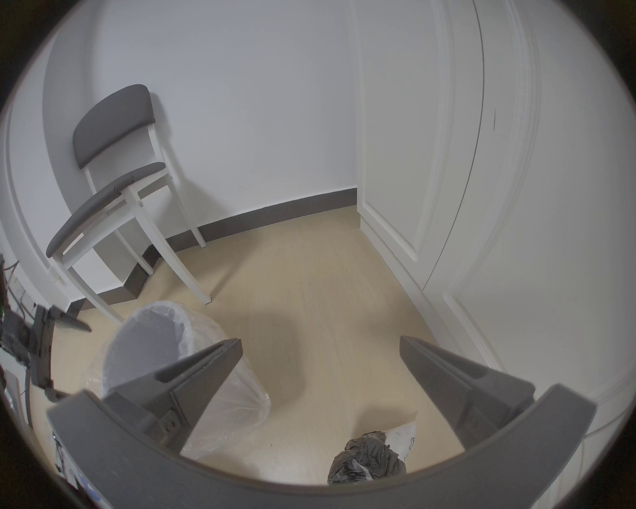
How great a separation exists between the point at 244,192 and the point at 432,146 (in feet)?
2.335

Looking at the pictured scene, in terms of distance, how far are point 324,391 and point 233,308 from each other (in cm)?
35.3

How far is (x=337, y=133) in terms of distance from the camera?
2.046ft

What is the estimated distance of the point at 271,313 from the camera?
466 mm

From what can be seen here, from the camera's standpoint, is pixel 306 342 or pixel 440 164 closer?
pixel 440 164

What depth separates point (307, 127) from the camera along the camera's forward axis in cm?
58.6

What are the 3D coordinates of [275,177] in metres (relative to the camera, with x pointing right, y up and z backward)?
(-0.184, 0.340, -0.694)

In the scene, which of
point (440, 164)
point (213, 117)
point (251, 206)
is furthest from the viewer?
point (251, 206)

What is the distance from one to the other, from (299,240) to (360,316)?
40.2 centimetres

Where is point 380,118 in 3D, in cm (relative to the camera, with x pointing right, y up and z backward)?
(14.8, 32.1, -32.1)

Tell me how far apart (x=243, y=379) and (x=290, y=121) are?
0.785 metres

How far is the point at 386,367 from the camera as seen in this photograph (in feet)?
1.081

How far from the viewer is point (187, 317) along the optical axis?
0.202 m

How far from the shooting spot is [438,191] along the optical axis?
244 mm

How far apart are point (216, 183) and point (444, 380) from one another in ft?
2.765

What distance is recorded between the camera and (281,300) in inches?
19.59

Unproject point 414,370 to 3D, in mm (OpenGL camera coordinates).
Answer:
(51, -60, -71)

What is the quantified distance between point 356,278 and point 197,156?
0.765 meters

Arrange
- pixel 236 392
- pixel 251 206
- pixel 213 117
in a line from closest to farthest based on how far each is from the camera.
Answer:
pixel 236 392 → pixel 213 117 → pixel 251 206

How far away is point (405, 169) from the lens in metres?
0.311

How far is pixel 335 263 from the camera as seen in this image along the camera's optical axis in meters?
0.588

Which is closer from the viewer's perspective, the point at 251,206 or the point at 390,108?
the point at 390,108

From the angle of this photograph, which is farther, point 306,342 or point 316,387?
point 306,342
